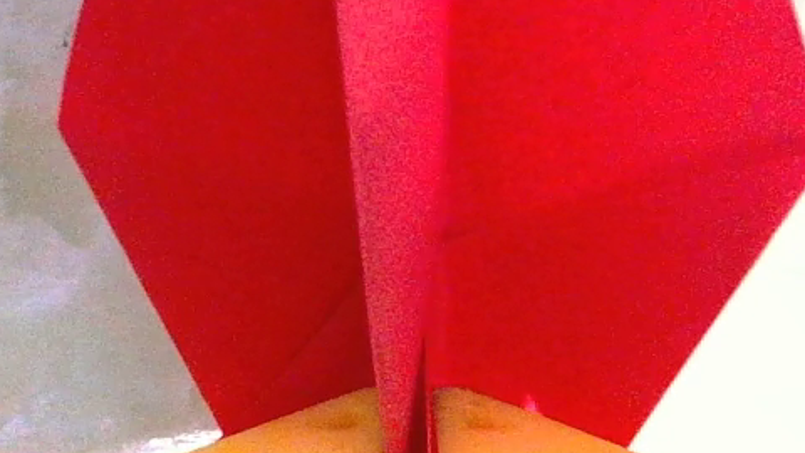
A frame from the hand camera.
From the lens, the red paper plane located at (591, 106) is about 93 millimetres away.
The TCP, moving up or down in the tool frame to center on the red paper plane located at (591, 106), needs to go 35 millimetres up.
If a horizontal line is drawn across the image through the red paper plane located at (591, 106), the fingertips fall below it.
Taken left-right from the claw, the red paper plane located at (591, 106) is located 25 millimetres right.
